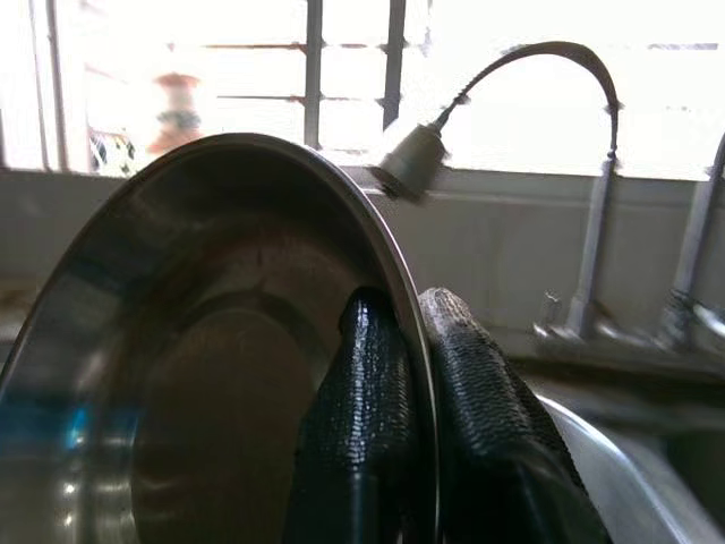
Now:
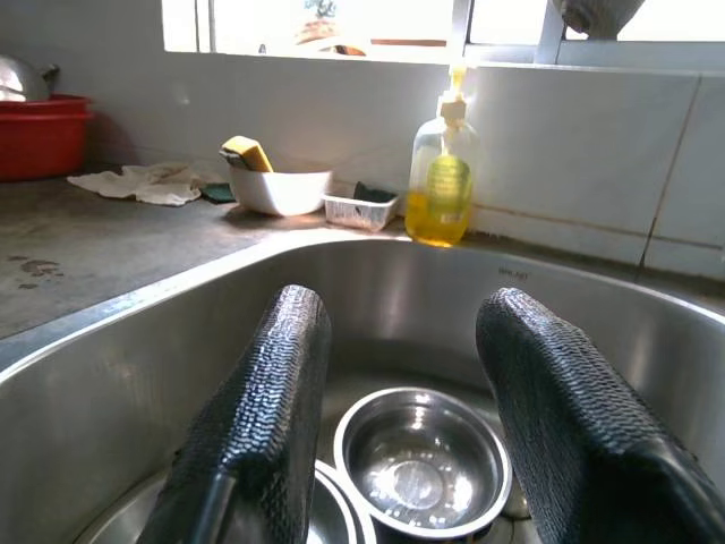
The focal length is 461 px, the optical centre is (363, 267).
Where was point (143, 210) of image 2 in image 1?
out of view
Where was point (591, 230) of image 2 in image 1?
hidden
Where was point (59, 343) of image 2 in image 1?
out of view
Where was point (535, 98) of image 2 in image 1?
[380, 218]
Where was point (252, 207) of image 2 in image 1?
hidden
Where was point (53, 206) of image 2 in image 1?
out of view
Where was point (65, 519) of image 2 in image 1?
out of view
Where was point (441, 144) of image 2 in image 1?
hidden
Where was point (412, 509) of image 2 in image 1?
out of view
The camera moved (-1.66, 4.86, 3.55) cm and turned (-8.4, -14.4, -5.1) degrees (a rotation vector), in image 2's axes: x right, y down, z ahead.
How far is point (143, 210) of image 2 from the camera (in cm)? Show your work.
In image 1: out of view, so can't triangulate
Depth by eye ≈ 55.4 cm
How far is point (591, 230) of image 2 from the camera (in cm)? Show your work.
In image 1: hidden, so can't triangulate
Depth by eye ≈ 49.9 cm
